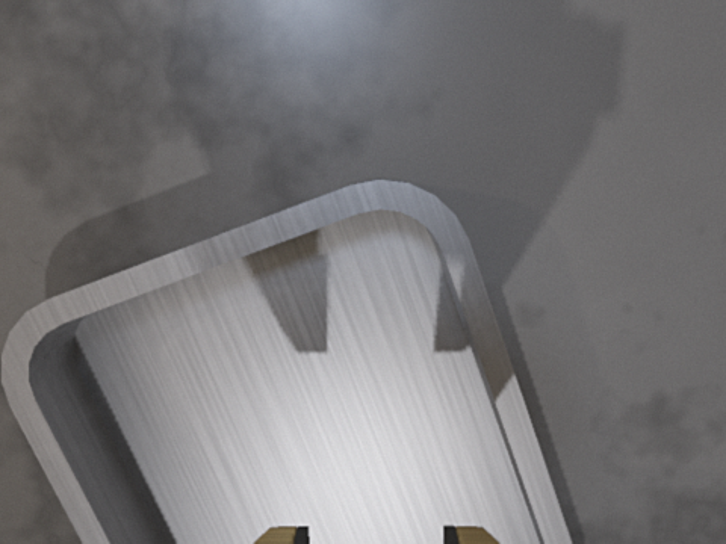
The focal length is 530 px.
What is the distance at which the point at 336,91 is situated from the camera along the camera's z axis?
0.13 meters

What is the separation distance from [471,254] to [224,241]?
0.174ft

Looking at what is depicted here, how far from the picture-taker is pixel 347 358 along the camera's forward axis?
13.7 centimetres

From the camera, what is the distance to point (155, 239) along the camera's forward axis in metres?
0.14

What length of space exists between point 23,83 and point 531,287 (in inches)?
5.32

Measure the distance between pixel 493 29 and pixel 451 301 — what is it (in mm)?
66

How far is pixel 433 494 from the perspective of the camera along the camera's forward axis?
5.67 inches

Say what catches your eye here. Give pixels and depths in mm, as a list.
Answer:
- tray (286, 386): 139 mm

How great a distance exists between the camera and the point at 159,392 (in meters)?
0.14

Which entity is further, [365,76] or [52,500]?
[52,500]

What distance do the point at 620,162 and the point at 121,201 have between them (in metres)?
0.12

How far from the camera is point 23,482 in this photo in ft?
0.49

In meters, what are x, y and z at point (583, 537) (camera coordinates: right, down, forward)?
(0.062, 0.075, 0.149)

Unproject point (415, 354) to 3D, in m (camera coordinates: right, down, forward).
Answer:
(0.014, 0.021, 0.137)

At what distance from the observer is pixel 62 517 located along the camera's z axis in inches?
5.94

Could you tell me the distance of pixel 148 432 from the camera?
0.466 feet
